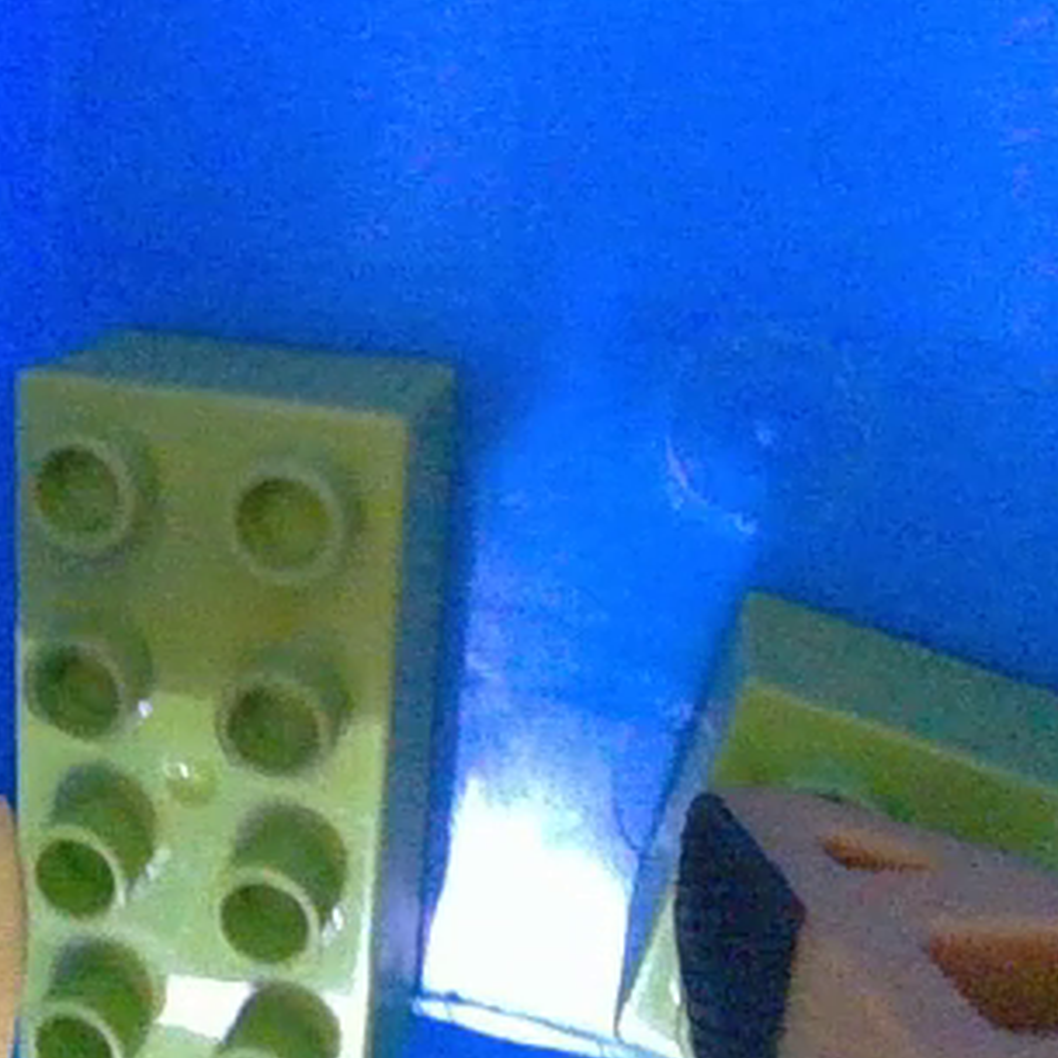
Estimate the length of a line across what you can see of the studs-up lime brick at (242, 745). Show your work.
True size ≈ 3.2 cm
Opposite edges: (19, 732), (427, 756)
Apparent size = sqrt((427 - 19)^2 + (756 - 732)^2) = 409 px
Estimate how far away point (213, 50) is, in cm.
11.3
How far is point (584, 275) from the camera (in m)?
0.109
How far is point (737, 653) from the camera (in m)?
0.101
